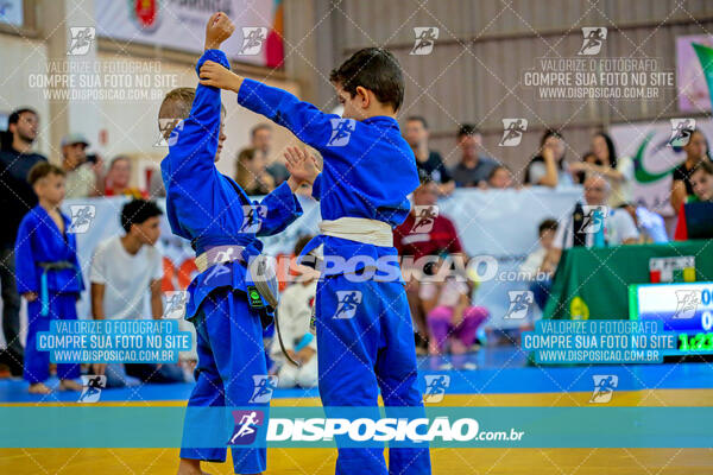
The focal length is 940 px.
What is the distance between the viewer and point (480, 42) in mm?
14508

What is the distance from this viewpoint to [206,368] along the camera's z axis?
9.32 feet

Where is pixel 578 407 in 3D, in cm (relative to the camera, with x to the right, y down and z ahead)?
(103, 79, 438)

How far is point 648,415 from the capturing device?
4023mm

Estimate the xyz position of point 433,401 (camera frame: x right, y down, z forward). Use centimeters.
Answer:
(38, 82, 467)

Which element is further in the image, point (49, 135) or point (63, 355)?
point (49, 135)

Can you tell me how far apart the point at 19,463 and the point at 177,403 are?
69.4 inches

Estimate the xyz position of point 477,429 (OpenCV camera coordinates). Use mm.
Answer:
(469, 746, 3666)

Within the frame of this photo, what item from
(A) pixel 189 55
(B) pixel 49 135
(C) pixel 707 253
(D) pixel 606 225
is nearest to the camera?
(C) pixel 707 253

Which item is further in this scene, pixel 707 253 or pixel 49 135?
pixel 49 135

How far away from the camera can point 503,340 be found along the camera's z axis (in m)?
8.23

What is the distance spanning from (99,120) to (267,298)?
8347 millimetres

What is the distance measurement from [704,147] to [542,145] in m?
1.71

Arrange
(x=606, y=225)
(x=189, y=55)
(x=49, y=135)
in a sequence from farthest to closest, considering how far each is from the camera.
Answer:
(x=189, y=55)
(x=49, y=135)
(x=606, y=225)

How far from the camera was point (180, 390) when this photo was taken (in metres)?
5.75

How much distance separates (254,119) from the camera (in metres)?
13.6

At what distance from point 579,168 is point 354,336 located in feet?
19.1

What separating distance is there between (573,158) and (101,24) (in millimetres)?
6766

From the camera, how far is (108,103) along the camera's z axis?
36.7 feet

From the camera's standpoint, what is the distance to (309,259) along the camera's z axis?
9.59 feet

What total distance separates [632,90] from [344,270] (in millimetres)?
5450

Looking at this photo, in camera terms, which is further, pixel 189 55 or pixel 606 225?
pixel 189 55

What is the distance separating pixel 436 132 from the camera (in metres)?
14.5
